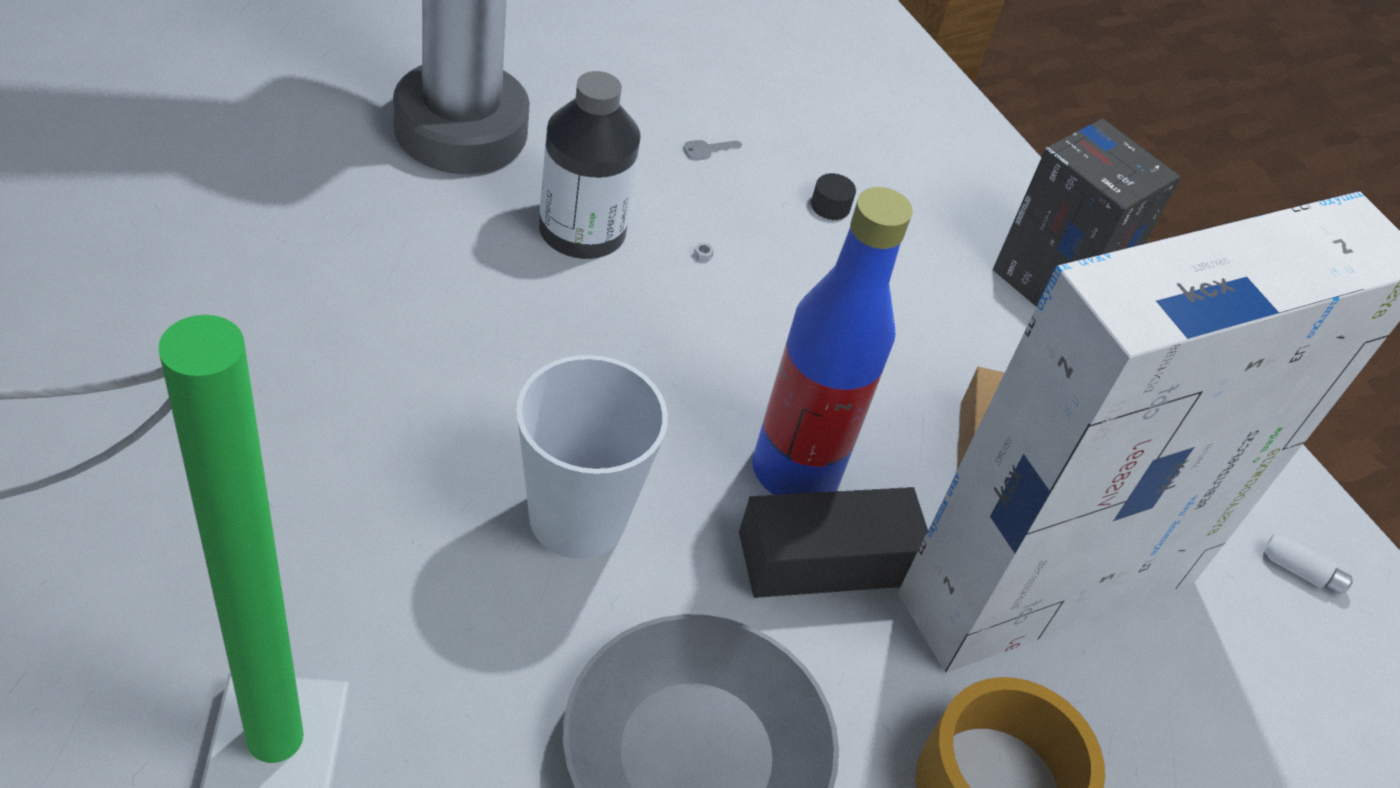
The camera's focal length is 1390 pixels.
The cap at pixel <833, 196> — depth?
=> Roughly 1.056 m.
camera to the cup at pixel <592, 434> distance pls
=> Its depth is about 0.846 m.
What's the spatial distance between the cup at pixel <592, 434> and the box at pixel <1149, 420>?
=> Looks like 0.333 m.
